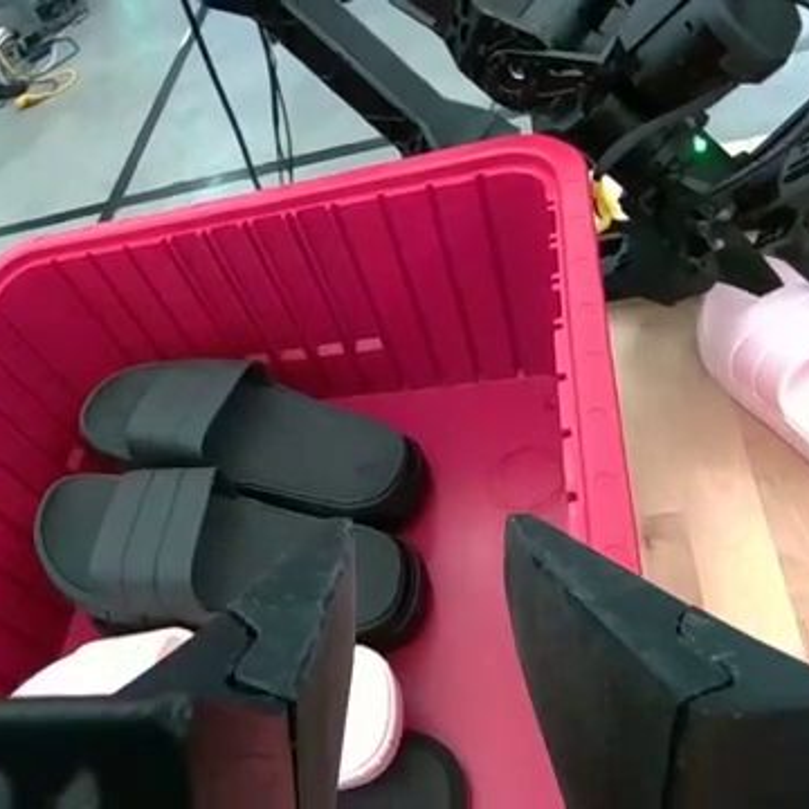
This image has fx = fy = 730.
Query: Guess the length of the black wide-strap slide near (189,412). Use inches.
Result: 10.9 inches
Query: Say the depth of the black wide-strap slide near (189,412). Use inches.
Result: 21.2 inches
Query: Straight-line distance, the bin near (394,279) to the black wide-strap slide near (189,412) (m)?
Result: 0.179 meters
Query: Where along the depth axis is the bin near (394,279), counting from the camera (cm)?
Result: 53.4 centimeters
